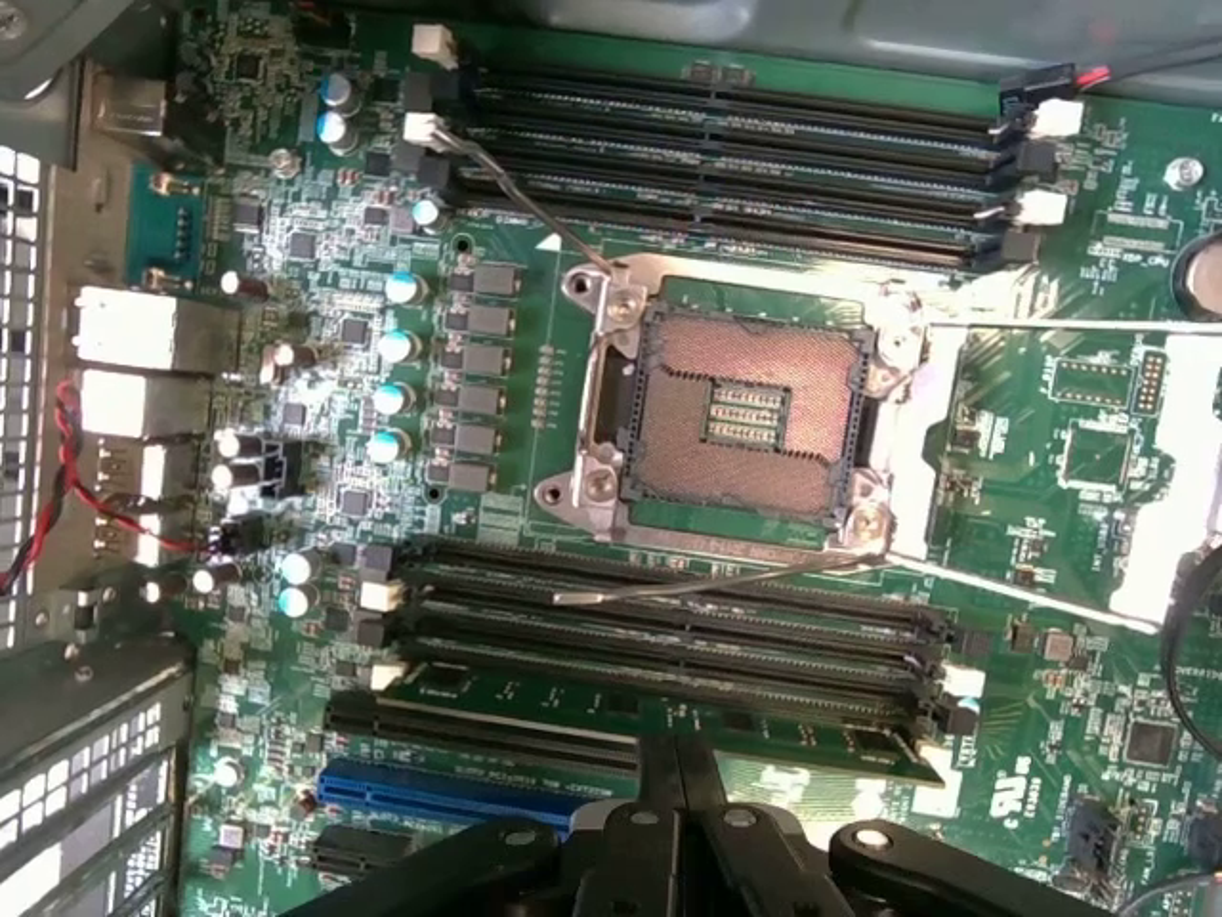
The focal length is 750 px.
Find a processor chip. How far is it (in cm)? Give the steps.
Location: (749, 405)
Edge pixels: (638, 402), (856, 428)
Apparent size = sqrt((856 - 638)**2 + (428 - 402)**2) = 220 px
Real size ~ 5.7 cm
Depth = focal length * real size / apparent size = 750 * 5.7 / 220 = 19.4 cm
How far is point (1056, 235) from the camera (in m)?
0.190
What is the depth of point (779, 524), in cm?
20.1
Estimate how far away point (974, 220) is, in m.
0.187
